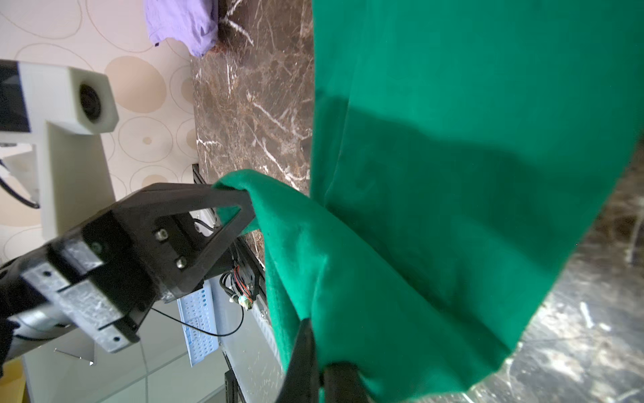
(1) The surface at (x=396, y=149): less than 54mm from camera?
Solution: no
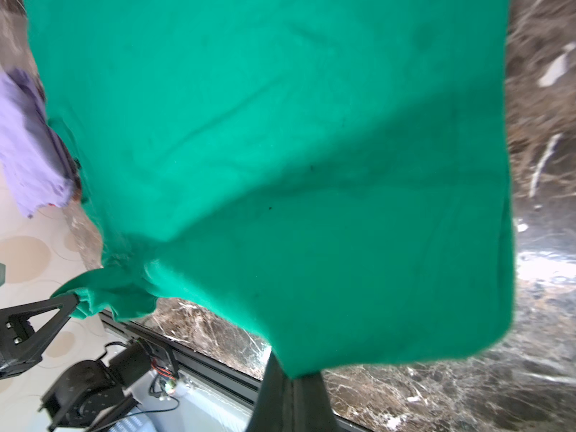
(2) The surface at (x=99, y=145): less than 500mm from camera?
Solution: yes
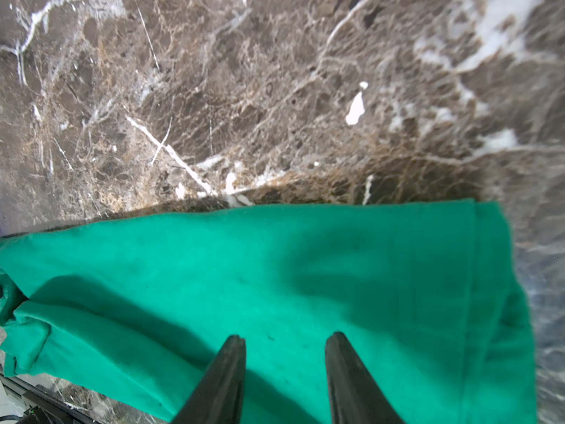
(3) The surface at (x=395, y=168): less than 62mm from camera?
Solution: no
